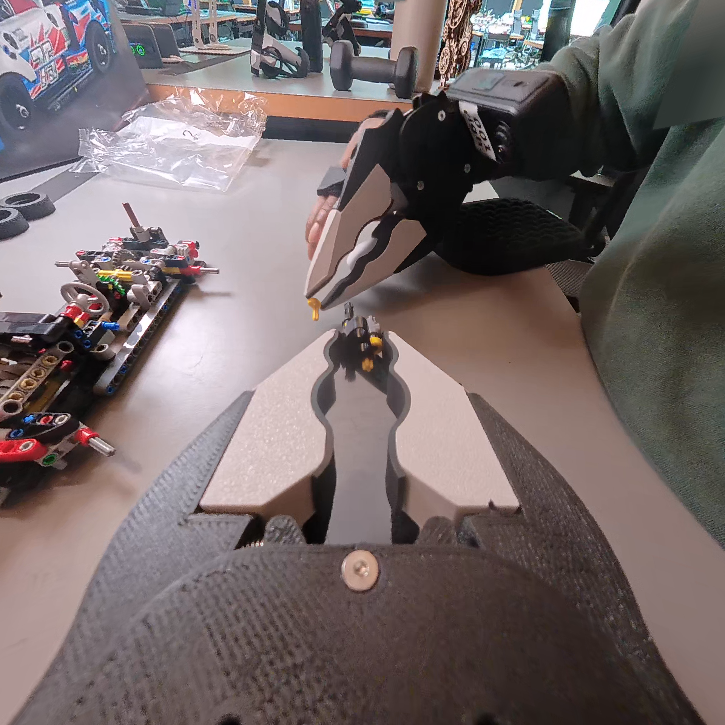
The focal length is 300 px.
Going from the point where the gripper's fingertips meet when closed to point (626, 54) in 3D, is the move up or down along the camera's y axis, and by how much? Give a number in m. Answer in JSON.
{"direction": "up", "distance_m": 0.236}

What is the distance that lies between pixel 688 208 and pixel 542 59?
3398 millimetres

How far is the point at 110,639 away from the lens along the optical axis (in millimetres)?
46

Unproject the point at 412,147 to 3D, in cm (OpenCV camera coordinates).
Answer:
(3.4, -14.3, 20.3)

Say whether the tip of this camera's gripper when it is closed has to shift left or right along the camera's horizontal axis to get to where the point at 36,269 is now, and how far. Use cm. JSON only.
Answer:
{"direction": "left", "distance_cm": 29.5}

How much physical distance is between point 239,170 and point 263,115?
15.9cm

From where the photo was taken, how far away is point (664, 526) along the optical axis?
6.31 inches

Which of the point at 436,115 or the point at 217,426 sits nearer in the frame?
the point at 217,426

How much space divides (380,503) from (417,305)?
171mm

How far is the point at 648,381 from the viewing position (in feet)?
0.608

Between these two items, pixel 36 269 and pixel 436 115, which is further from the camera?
pixel 36 269

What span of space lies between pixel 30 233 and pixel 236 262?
221mm

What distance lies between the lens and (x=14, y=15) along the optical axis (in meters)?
0.357

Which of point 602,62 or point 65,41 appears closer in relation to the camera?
point 602,62

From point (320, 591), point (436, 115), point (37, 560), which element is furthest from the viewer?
point (436, 115)

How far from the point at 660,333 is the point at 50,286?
17.97 inches

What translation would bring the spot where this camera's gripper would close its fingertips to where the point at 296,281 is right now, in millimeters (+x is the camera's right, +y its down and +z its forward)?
(-62, -62, 133)

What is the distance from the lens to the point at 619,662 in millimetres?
42

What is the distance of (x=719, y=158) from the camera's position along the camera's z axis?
0.169 meters

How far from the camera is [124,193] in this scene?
0.387m

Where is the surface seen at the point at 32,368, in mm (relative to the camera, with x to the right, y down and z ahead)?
(-176, 3, 163)

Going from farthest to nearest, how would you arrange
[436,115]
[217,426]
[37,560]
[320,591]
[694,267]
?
[436,115]
[694,267]
[37,560]
[217,426]
[320,591]

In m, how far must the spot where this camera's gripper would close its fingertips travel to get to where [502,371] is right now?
0.129

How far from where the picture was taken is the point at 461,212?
1.167 feet

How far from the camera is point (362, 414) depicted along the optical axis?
0.644 feet

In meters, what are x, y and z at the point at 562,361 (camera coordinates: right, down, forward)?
(0.155, 0.000, 0.235)

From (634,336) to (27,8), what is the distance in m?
0.726
